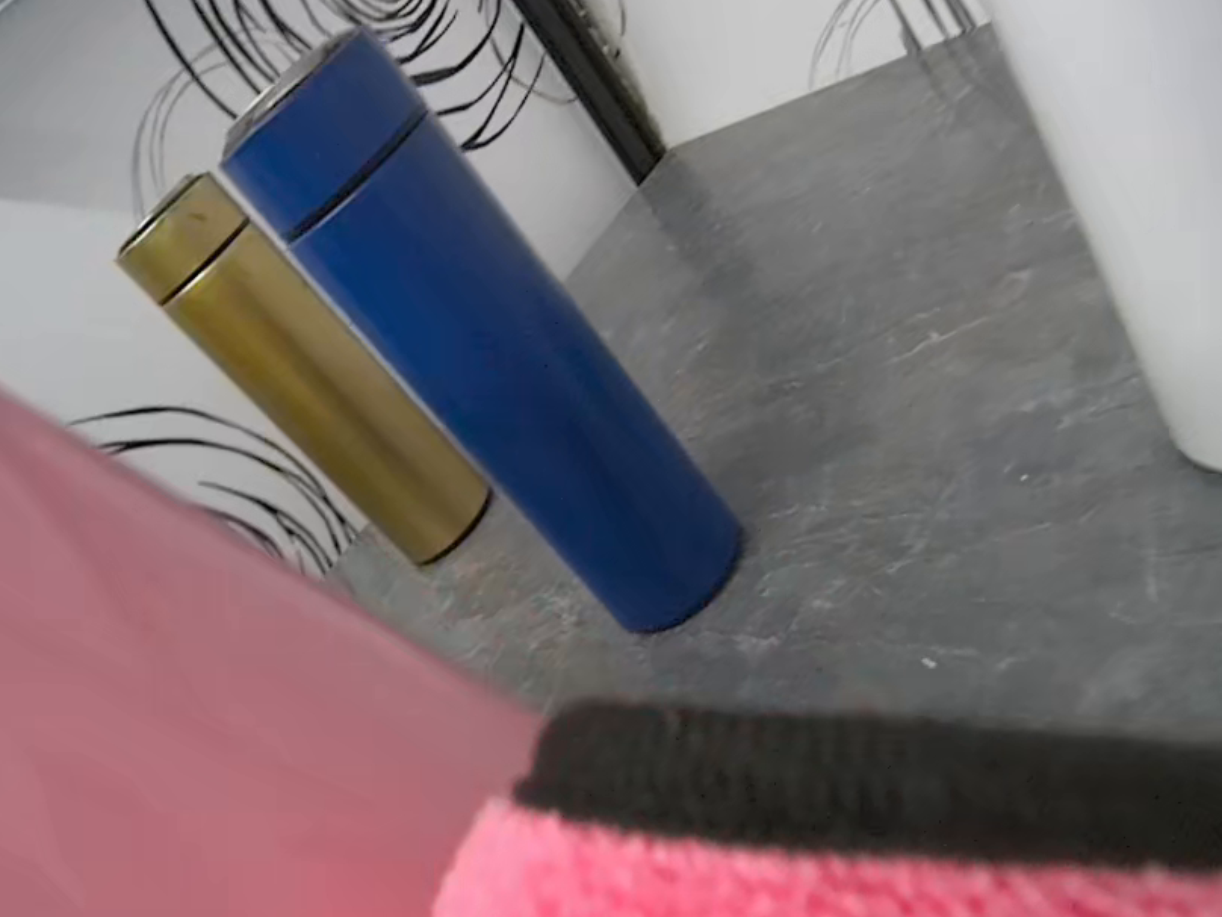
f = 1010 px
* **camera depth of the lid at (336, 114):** 30 cm
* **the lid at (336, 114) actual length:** 6 cm
